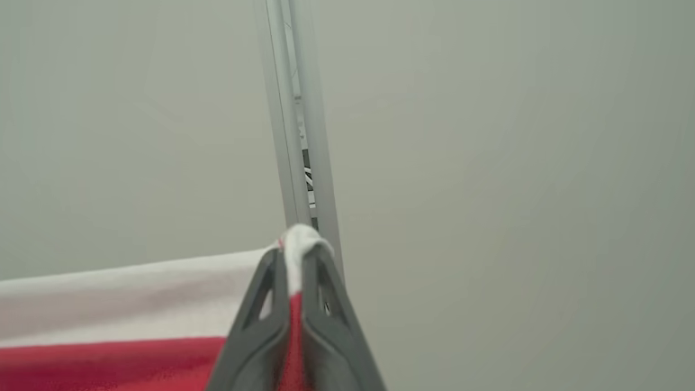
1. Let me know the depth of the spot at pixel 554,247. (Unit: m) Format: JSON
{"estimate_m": 0.577}
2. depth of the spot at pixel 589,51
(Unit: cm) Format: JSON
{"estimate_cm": 55.6}
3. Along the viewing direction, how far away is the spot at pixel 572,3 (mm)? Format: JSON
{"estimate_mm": 557}
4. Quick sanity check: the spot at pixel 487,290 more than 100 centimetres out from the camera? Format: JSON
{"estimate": false}
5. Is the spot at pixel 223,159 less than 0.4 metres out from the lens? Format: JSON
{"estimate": false}
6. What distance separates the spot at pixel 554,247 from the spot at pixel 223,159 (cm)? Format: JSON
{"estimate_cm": 45.0}
